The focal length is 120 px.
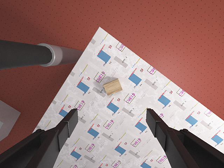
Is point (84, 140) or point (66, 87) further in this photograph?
point (84, 140)

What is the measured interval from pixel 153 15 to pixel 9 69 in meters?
1.438

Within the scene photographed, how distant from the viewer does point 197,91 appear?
1121 mm

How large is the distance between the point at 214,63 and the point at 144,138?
1038 millimetres

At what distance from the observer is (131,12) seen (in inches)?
39.04

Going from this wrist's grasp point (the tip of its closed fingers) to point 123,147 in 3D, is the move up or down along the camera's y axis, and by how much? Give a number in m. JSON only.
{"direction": "down", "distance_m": 0.257}

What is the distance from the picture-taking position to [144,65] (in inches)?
18.44

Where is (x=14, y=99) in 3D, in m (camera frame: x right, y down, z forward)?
(-1.019, 0.166, 1.213)

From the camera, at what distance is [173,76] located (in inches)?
43.20

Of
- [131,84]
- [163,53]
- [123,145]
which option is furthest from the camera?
[163,53]

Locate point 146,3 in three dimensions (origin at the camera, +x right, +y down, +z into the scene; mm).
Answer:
(292, -676, 972)

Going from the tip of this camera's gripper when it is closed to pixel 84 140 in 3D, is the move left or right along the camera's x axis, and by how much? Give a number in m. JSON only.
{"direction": "left", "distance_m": 0.133}

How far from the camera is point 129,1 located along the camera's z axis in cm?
97.5

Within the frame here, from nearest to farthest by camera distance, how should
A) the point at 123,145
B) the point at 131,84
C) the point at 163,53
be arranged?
the point at 131,84, the point at 123,145, the point at 163,53

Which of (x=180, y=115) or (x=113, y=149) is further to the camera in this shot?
(x=113, y=149)

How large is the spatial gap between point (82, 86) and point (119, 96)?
16.2cm

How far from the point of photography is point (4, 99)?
121.5cm

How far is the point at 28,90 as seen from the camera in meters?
1.185

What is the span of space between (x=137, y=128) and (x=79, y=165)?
14.01 inches

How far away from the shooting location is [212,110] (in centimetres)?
115.9

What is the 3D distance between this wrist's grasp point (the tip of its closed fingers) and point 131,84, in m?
0.332

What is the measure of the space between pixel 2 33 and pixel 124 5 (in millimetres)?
1131

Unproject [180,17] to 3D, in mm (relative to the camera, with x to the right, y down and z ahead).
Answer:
(587, -566, 986)

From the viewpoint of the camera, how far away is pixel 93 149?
56.6 cm

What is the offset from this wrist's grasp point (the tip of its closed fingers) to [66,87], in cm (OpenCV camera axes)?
(-19.7, -2.9, 33.2)

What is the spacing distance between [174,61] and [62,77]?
1.071 metres
